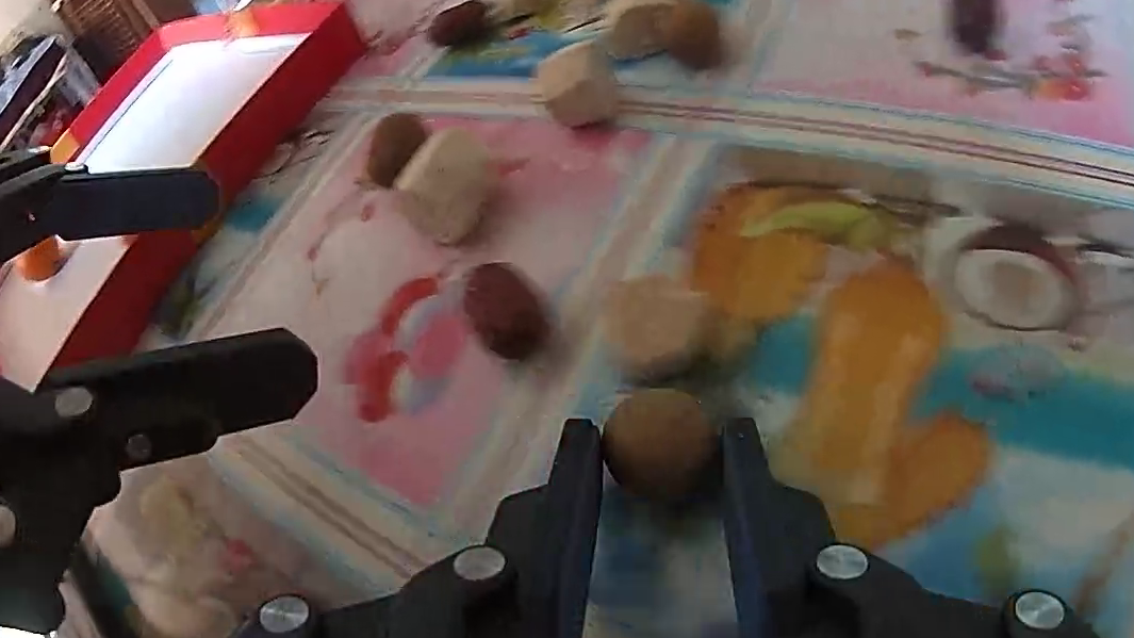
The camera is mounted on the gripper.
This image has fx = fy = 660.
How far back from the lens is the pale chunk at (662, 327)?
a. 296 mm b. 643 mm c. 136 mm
c
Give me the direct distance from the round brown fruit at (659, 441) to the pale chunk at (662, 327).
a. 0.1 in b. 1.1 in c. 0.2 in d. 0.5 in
b
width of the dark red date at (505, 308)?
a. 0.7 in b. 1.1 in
a
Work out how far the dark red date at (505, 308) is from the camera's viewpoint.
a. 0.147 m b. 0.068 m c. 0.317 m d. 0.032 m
a
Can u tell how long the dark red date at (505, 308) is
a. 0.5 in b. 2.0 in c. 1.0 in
c
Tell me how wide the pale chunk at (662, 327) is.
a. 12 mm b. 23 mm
b
